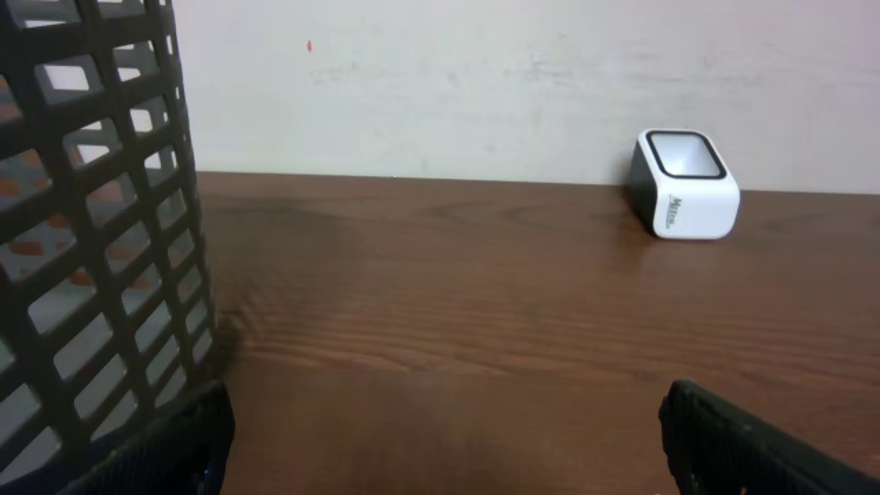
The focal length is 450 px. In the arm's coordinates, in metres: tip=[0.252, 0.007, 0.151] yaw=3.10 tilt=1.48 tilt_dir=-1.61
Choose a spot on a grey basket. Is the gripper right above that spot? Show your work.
Grey basket: at (107, 322)
Spot straight below the gripper: below the image
Error right in the image ≈ -0.138 m
Error up in the image ≈ 0.076 m
Image right, in the arm's axes = (cos(yaw), sin(yaw)) = (cos(3.10), sin(3.10)) = (-0.999, 0.042)
Image up, in the arm's axes = (-sin(yaw), cos(yaw)) = (-0.042, -0.999)
Move = error right · image right + error up · image up = -0.138 · (-0.999, 0.042) + 0.076 · (-0.042, -0.999) = (0.135, -0.082) m
New position = tip + move = (0.252, 0.007) + (0.135, -0.082) = (0.387, -0.075) m
Distance to move = √(0.135² + (-0.082)²) = 0.158 m
Lined up (within 0.02 m)? 0.158 ≥ 0.02, so no
